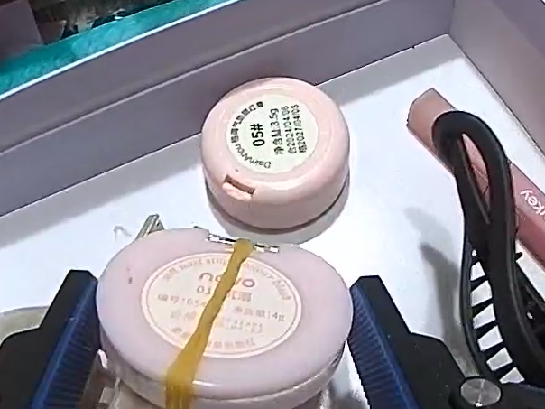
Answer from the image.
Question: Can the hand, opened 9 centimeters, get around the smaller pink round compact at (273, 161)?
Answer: Yes

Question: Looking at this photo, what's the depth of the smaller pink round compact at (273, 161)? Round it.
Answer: 17 centimeters

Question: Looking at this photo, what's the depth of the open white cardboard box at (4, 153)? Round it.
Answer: 18 centimeters

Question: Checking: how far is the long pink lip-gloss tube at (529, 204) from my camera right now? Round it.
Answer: 16 centimeters

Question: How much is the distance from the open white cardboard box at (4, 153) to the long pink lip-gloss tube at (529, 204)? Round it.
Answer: 18 centimeters

